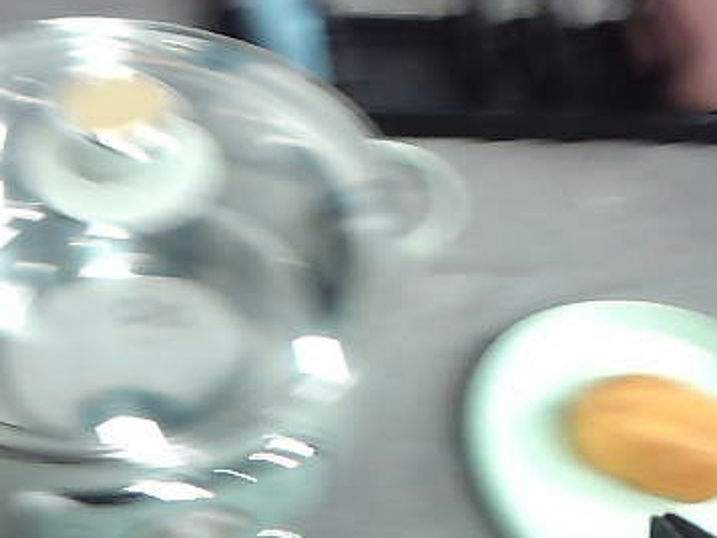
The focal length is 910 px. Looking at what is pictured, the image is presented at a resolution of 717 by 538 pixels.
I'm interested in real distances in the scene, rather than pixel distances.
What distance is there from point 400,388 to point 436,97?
261mm

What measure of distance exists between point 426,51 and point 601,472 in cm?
36.8

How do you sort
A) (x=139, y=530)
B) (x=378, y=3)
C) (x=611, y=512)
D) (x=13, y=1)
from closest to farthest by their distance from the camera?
(x=139, y=530) → (x=611, y=512) → (x=13, y=1) → (x=378, y=3)

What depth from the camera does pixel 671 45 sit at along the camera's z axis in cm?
65.4

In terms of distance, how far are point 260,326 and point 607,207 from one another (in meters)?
0.286

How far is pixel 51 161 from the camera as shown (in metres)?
0.345

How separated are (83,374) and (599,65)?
1.583ft

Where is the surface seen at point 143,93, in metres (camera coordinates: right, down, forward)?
(-0.080, -0.065, 0.343)

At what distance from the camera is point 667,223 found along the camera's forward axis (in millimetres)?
649

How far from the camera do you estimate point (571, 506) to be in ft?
1.595

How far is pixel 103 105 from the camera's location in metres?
0.336

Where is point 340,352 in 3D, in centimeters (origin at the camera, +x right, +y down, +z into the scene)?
(-0.7, 3.3, 36.1)

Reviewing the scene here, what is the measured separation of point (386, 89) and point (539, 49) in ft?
0.390

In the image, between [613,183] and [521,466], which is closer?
[521,466]

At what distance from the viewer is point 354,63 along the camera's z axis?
699 millimetres

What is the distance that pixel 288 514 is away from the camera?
363 millimetres

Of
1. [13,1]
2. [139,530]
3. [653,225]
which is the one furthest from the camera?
[13,1]

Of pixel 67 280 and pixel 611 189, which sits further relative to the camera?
pixel 611 189

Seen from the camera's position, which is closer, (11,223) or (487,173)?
(11,223)

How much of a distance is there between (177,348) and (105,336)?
0.037 metres

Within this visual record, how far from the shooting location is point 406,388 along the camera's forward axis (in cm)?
52.0

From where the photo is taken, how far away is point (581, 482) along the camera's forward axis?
497 mm

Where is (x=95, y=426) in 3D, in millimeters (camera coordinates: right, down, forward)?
(-128, 77, 437)
